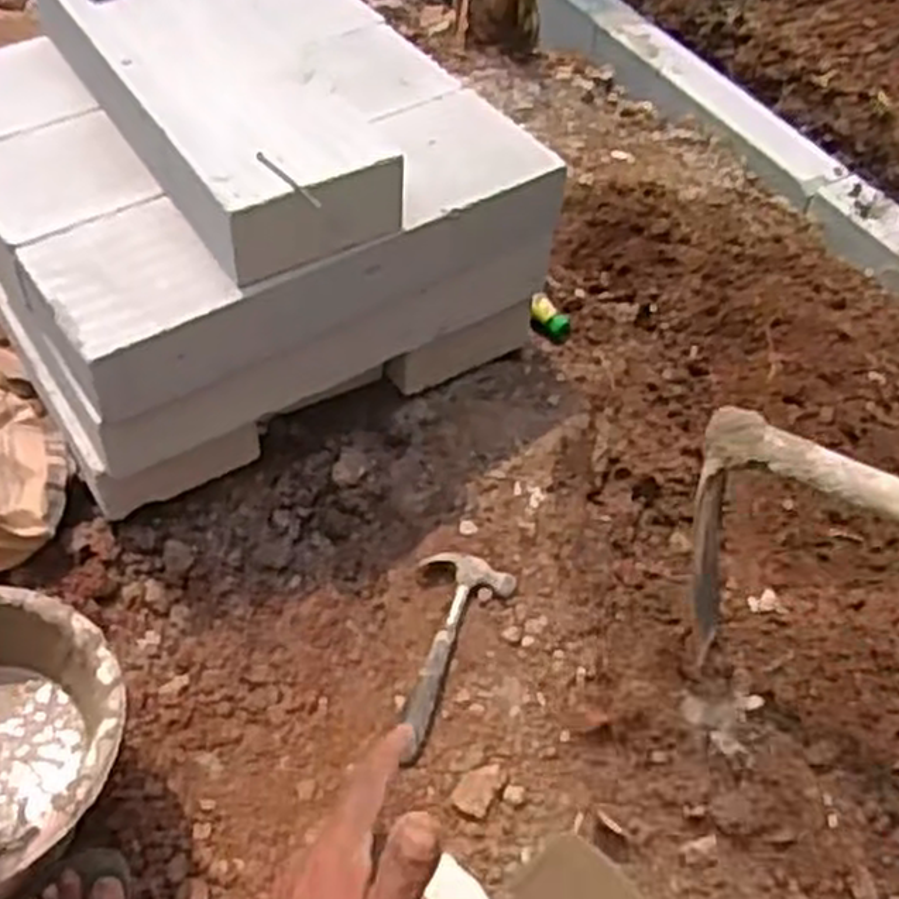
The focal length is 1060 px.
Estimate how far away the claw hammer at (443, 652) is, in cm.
124.2
